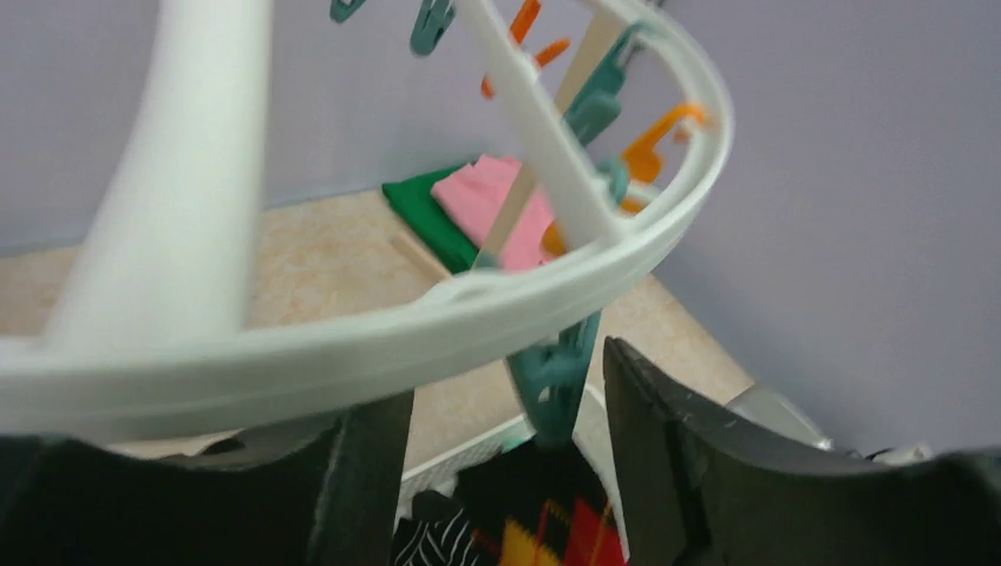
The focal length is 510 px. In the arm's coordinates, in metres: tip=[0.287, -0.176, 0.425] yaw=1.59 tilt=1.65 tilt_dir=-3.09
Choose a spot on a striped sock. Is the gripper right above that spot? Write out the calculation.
Striped sock: pixel (427, 540)
Going straight down, the gripper lands: below the picture
Error right in the picture: about 0.049 m
Error up in the picture: about 0.059 m
Picture right, in the arm's axes = (cos(yaw), sin(yaw)) = (cos(1.59), sin(1.59)) = (-0.019, 1.000)
Picture up, in the arm's axes = (-sin(yaw), cos(yaw)) = (-1.000, -0.019)
Move = error right * picture right + error up * picture up = 0.049 * (-0.019, 1.000) + 0.059 * (-1.000, -0.019) = (-0.060, 0.048) m
New position = tip + move = (0.287, -0.176) + (-0.060, 0.048) = (0.227, -0.128) m
Length of the move = sqrt((-0.060)^2 + 0.048^2) = 0.077 m
Lined up (within 0.02 m)? 0.077 >= 0.02, so no
